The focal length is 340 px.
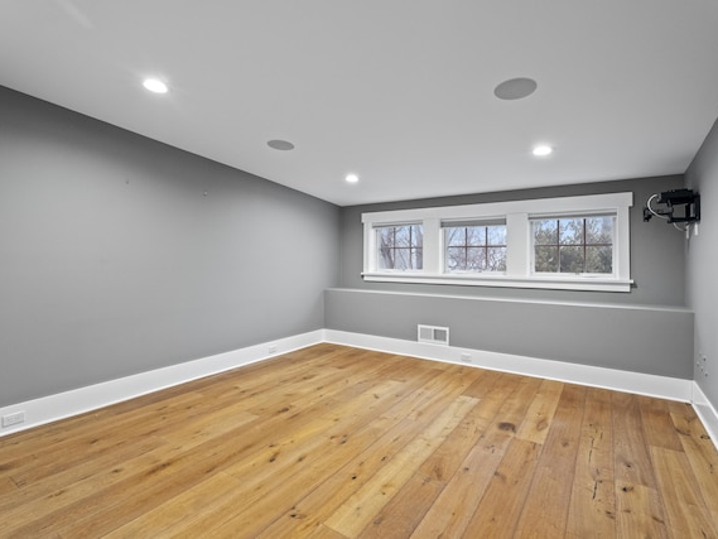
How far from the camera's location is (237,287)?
385cm

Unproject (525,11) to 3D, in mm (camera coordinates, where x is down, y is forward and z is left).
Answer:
(-1053, 1372, -685)

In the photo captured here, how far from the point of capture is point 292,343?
180 inches

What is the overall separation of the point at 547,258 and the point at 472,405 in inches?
87.3

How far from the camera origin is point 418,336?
437 cm

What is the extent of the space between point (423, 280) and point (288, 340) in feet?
6.59

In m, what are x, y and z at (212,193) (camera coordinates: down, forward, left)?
(-0.78, 3.57, 1.50)

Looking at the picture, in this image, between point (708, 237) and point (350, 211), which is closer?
point (708, 237)

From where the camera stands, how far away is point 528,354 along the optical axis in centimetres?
362

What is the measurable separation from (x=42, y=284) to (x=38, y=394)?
76 cm

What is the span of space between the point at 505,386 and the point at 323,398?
174 centimetres

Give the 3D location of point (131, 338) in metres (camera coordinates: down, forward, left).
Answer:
(0.58, 2.93, 1.90)

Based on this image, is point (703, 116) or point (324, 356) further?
point (324, 356)

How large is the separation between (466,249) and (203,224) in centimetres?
324

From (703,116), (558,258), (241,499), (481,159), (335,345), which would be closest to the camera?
(241,499)

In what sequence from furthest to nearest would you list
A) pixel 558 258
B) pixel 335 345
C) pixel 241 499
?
pixel 335 345 > pixel 558 258 > pixel 241 499

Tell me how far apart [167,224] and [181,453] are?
1996 millimetres

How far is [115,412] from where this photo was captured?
268 cm

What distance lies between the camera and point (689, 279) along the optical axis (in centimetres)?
307

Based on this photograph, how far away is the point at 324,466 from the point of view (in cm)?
197

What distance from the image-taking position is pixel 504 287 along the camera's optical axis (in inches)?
164

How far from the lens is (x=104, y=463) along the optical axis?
6.61ft

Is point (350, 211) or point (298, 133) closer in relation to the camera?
point (298, 133)
